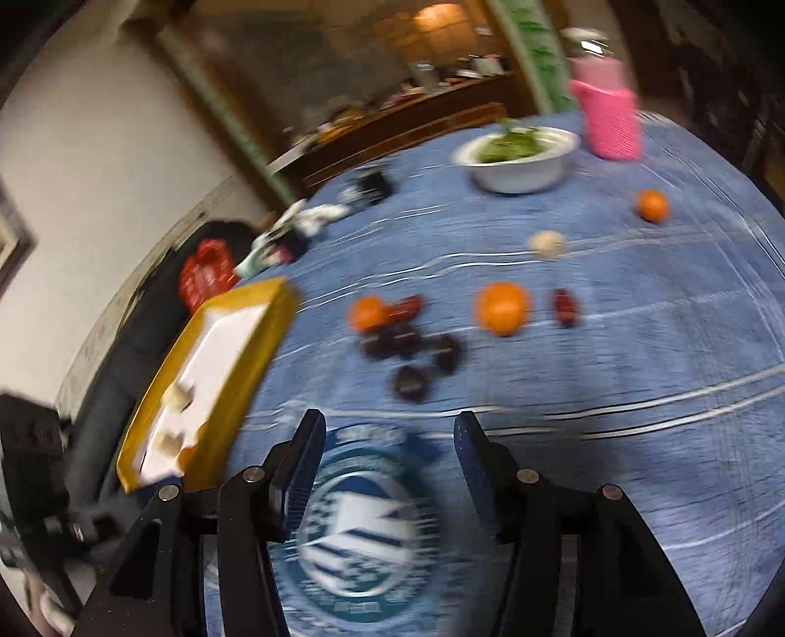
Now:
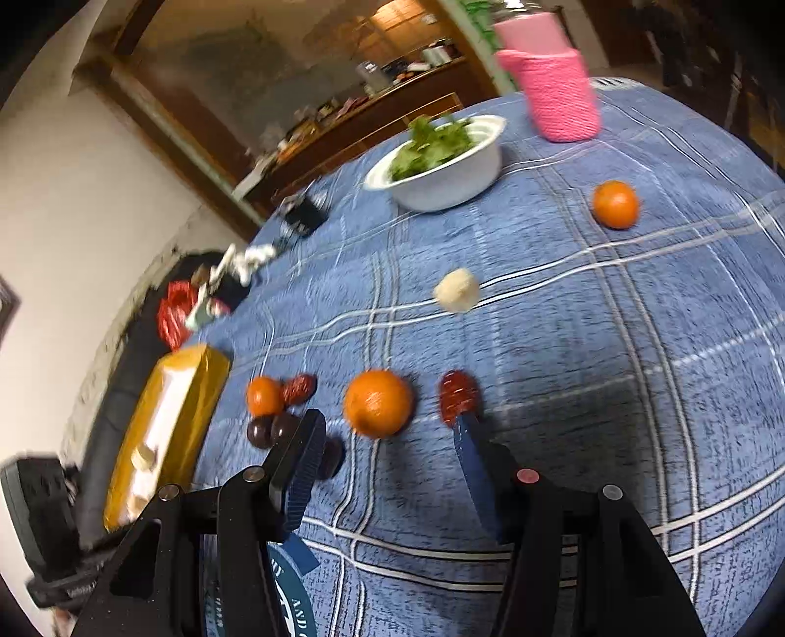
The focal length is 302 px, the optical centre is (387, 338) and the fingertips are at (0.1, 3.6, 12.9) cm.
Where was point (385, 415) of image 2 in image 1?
[510, 316]
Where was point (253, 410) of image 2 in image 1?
[359, 325]
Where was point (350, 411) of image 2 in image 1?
[480, 312]
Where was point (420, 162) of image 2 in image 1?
[501, 154]
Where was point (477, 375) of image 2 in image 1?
[571, 297]
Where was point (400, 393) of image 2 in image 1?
[518, 303]
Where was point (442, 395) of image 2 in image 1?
[555, 302]
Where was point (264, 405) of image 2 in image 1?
[372, 320]
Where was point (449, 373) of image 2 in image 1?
[559, 291]
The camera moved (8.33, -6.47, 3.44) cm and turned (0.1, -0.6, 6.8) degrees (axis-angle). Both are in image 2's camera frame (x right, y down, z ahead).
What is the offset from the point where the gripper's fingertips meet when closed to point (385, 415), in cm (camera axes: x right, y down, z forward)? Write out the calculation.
Same point in image 1: (510, 316)
Lens distortion: too large to triangulate
Estimated depth ≈ 14.4 cm
Right of the camera = (x - centre x) × depth / focal length = (385 - 387) × 14.4 / 302 = -0.1 cm
Down from the camera = (y - centre y) × depth / focal length = (415 - 338) × 14.4 / 302 = 3.7 cm
Offset = (right, down, depth) - fingertips = (-0.1, 3.7, 14.4) - (0.1, 3.6, 12.9) = (-0.2, 0.1, 1.5) cm
Would closing now pinch that exact spot? maybe
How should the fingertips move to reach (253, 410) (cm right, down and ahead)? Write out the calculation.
Same point in image 1: (359, 325)
Lens distortion: too large to triangulate
Estimated depth ≈ 21.2 cm
Right of the camera ≈ -10.3 cm
Down from the camera ≈ 5.6 cm
Offset = (right, down, depth) - fingertips = (-10.3, 5.6, 21.2) - (0.1, 3.6, 12.9) = (-10.4, 2.0, 8.3) cm
Would closing now pinch that exact spot? no
